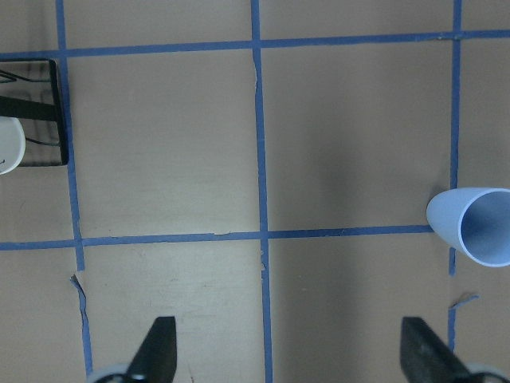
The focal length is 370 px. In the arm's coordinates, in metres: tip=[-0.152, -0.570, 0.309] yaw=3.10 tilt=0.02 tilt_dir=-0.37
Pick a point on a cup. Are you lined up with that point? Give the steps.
Cup: pixel (470, 233)
Going straight down, the gripper lands at: (272, 213)
Error right in the picture ≈ 0.243 m
Error up in the picture ≈ -0.023 m
Picture right, in the arm's axes = (cos(yaw), sin(yaw)) = (cos(3.10), sin(3.10)) = (-0.999, 0.042)
Picture up, in the arm's axes = (-sin(yaw), cos(yaw)) = (-0.042, -0.999)
Move = error right × picture right + error up × picture up = 0.243 × (-0.999, 0.042) + (-0.023) × (-0.042, -0.999) = (-0.242, 0.033) m
Target = tip + move = (-0.152, -0.570) + (-0.242, 0.033) = (-0.394, -0.537) m
Length of the move = √((-0.242)² + 0.033²) = 0.244 m
Lined up (within 0.02 m)? 0.244 ≥ 0.02, so no
